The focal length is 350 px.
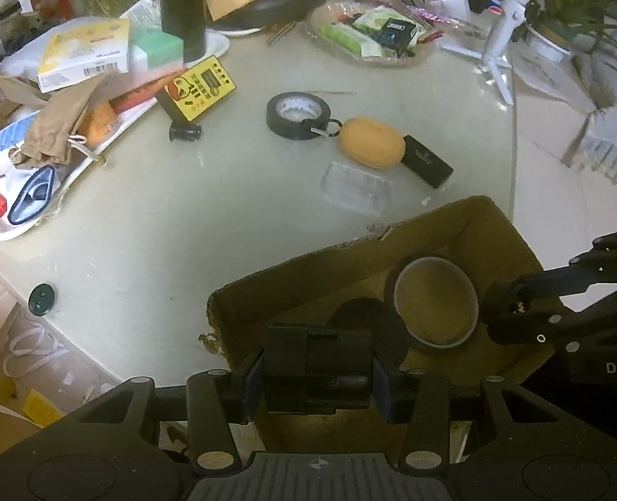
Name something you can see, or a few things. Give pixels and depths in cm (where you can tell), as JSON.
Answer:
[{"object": "clear plastic lid", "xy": [357, 187]}, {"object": "open cardboard box", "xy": [303, 282], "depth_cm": 23.7}, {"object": "orange egg-shaped pouch", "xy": [371, 142], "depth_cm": 33.8}, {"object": "black tape roll", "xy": [298, 114], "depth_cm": 39.7}, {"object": "green button", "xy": [41, 298], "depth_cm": 24.4}, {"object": "small black case", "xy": [428, 161], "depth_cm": 36.4}]

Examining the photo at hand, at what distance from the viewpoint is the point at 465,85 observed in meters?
0.51

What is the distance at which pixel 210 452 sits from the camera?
0.06 m

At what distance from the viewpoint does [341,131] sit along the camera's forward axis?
0.35 metres

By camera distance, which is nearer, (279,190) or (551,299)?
(551,299)

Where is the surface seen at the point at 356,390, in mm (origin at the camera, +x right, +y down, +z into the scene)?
(16, 48, 114)

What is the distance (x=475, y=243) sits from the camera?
0.935 feet

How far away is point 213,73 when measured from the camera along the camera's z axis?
37.0 cm

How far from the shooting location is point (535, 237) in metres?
0.98

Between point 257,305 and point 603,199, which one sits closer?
point 257,305

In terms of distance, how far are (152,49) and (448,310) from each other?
45.0cm

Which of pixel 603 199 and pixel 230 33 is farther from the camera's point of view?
pixel 603 199

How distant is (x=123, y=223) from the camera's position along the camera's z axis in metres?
0.30

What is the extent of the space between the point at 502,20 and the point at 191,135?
56.6 cm

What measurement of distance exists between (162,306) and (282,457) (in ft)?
0.77

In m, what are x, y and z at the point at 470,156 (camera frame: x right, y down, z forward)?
(0.208, -0.124, 0.410)

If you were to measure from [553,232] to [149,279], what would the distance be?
122.1cm

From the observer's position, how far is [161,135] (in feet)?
1.19
